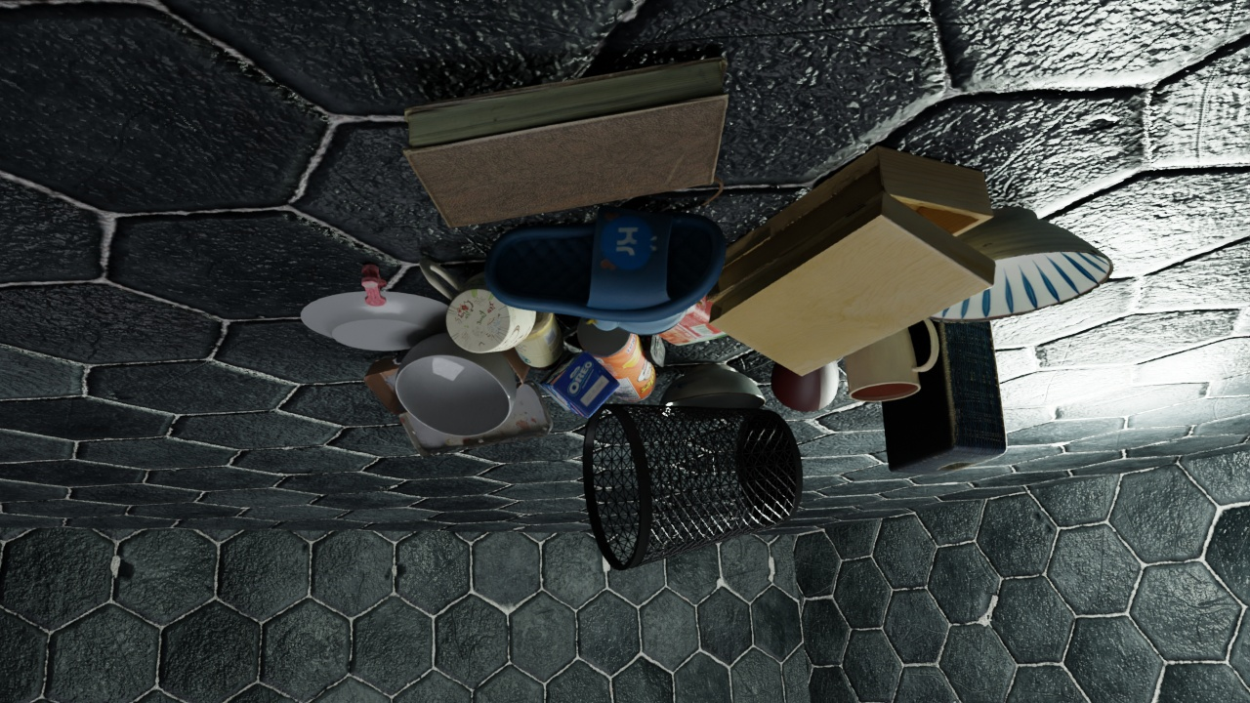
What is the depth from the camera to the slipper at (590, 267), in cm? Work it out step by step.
Edge pixels: (488, 255), (720, 273)
Real size across the line of sight ~ 20.0 cm
Size in the image = sqrt((720 - 488)**2 + (273 - 255)**2) = 233 px
Focal length ~ 900 px
Distance = focal length * real size / size in the image = 900 * 20.0 / 233 = 77.3 cm
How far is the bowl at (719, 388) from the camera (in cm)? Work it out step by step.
Edge pixels: (662, 395), (765, 399)
Real size across the line of sight ~ 14.5 cm
Size in the image = sqrt((765 - 662)**2 + (399 - 395)**2) = 103 px
Distance = focal length * real size / size in the image = 900 * 14.5 / 103 = 126.7 cm
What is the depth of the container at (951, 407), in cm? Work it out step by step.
Edge pixels: (943, 322), (943, 471)
Real size across the line of sight ~ 17.8 cm
Size in the image = 471 - 322 = 149 px
Distance = focal length * real size / size in the image = 900 * 17.8 / 149 = 107.5 cm
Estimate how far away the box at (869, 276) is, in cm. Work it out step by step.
Edge pixels: (712, 323), (986, 186)
Real size across the line of sight ~ 27.7 cm
Size in the image = sqrt((986 - 712)**2 + (323 - 186)**2) = 306 px
Distance = focal length * real size / size in the image = 900 * 27.7 / 306 = 81.5 cm
